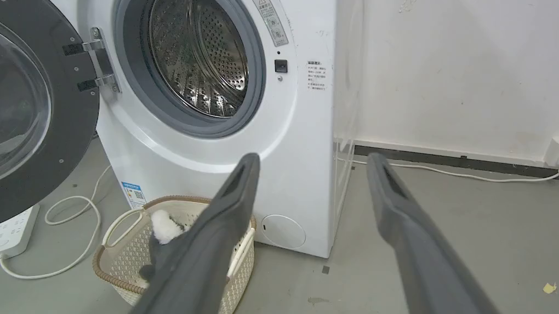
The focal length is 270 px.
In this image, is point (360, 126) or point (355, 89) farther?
point (360, 126)

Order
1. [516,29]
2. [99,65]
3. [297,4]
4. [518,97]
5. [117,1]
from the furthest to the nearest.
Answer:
[518,97], [516,29], [99,65], [117,1], [297,4]

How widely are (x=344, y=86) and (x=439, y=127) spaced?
0.56m

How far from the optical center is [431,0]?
72.1 cm

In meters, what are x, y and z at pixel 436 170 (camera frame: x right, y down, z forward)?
(0.577, 0.050, 0.946)

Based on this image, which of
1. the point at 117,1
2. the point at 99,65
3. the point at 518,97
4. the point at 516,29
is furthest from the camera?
the point at 518,97

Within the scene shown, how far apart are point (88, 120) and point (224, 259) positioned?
663 mm

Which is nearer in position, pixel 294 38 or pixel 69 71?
pixel 294 38

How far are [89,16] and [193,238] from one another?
0.68 meters

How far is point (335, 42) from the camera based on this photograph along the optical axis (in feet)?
1.28

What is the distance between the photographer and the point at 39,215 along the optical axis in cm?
93.3

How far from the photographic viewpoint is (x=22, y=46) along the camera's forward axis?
474mm

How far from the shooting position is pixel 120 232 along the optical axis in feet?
2.07

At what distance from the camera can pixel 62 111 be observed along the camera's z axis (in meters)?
0.56

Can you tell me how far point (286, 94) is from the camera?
0.48m

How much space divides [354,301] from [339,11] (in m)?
0.57

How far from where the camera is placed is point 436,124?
0.90 m

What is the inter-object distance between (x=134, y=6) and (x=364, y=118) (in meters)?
0.77

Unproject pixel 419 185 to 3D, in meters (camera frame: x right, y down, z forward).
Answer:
(0.479, 0.099, 0.889)

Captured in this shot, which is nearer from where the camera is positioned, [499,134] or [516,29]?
[516,29]

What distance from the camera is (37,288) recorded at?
0.69m

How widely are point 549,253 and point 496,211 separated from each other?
0.17 meters

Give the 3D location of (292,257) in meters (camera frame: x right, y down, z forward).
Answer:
(0.033, 0.257, 0.697)
